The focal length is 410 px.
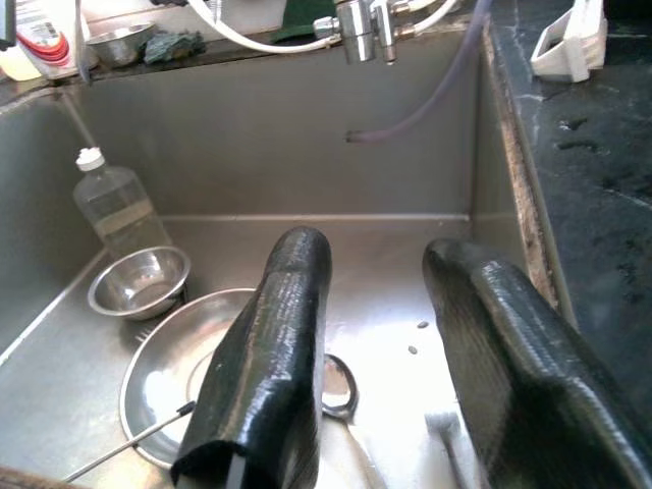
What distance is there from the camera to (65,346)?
1.475 feet

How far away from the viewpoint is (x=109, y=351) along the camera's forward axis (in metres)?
0.432

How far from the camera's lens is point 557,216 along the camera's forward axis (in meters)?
0.133

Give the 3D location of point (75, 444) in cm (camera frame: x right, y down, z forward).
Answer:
(-21.9, 18.0, 35.5)

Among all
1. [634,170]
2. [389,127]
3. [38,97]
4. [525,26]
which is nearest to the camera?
[634,170]

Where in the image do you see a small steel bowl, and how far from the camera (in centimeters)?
[139, 282], 47.8 centimeters

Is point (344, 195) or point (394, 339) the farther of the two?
point (344, 195)

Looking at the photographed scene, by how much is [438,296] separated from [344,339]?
0.977ft

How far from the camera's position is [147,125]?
0.497 meters

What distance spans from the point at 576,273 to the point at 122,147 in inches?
21.48

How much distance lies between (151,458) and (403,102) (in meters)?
0.384

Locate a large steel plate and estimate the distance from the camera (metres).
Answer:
(188, 382), 0.375 metres

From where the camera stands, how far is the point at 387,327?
0.378 meters

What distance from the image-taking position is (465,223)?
45.9 cm

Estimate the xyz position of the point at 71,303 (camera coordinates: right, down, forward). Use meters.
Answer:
(-0.313, 0.078, 0.500)

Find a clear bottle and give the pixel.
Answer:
(110,204)

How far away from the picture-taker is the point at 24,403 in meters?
0.403

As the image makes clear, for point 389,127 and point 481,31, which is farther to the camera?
point 389,127

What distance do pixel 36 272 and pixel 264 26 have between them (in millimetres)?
399

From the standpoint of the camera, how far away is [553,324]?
0.061 meters
